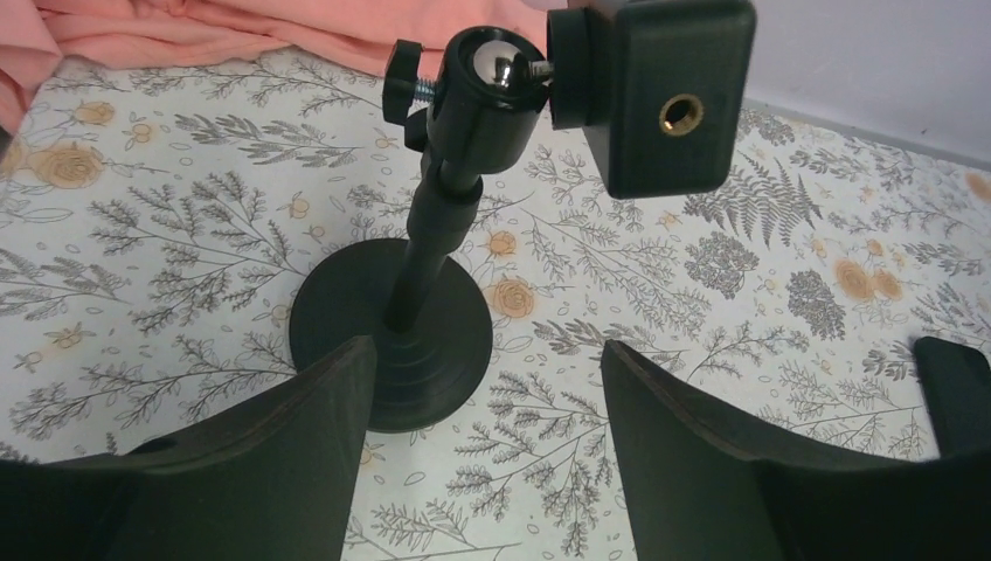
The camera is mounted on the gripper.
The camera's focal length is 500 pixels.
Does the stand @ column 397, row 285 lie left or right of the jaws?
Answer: left
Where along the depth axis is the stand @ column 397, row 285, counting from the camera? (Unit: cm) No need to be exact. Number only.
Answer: 23
